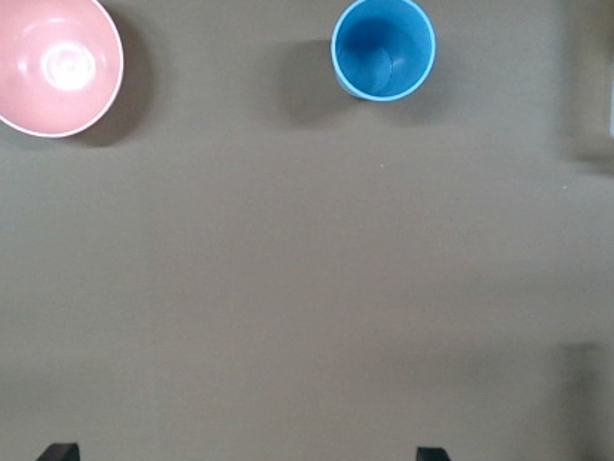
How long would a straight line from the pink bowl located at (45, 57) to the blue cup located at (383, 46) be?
32.3 cm
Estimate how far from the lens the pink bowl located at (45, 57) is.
54.4 cm
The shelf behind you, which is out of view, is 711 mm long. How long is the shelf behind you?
The shelf behind you is 711 mm long.
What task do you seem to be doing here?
Possibly tabletop tableware handling
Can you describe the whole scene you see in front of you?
You are looking down at a plain grey-brown surface with a pink bowl at the top left and an empty blue cup near the top, right of the middle. Most of the surface is bare, with soft shadows, and a sliver of something pale shows at the right edge. Two dark tips, likely your gripper's fingers, poke in at the bottom.
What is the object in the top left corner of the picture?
It is a pink bowl with a pale rim, partly cut off by the edge of the picture.
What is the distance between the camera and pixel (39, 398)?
59.0 cm
